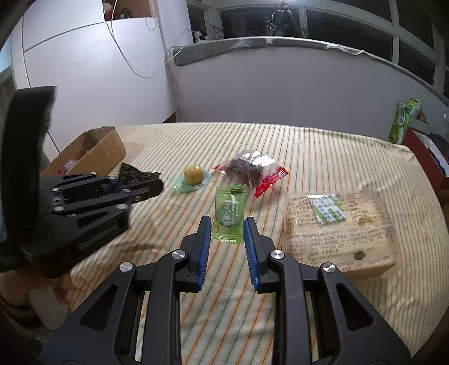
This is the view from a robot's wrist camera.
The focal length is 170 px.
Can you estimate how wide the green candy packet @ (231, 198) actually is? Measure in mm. 20mm
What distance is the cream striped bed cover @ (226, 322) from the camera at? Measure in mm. 103mm
